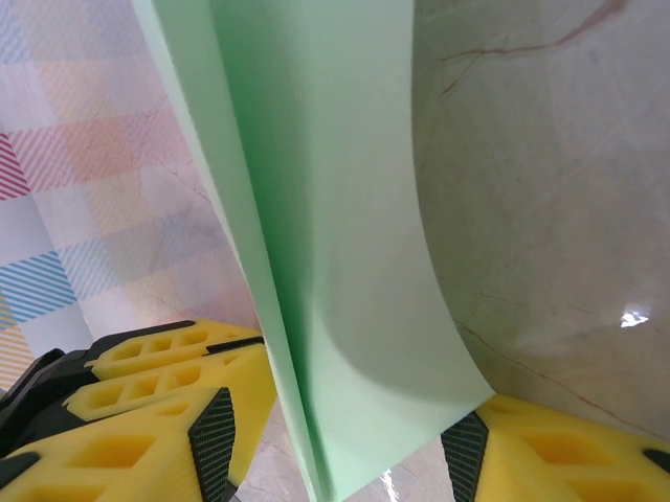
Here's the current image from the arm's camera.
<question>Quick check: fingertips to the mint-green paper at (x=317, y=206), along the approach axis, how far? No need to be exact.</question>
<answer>19 millimeters</answer>
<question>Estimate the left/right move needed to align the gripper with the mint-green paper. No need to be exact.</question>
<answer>4 millimeters to the left</answer>
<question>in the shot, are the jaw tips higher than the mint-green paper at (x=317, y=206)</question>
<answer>no</answer>
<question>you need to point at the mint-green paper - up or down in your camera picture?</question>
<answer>up</answer>
